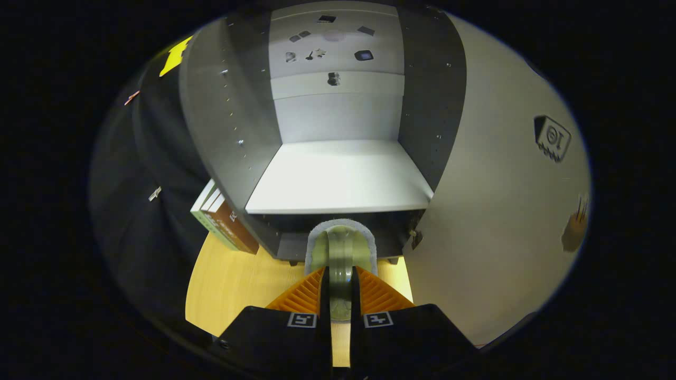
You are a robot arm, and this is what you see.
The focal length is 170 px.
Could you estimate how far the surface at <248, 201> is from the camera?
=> 301mm.
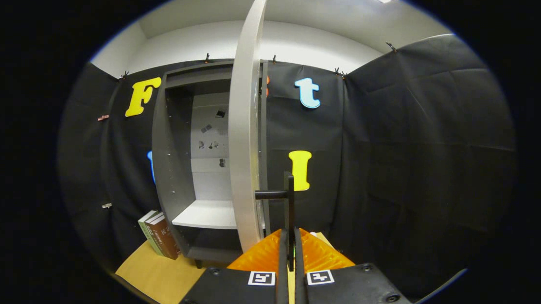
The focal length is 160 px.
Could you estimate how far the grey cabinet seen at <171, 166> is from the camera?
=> 218mm.
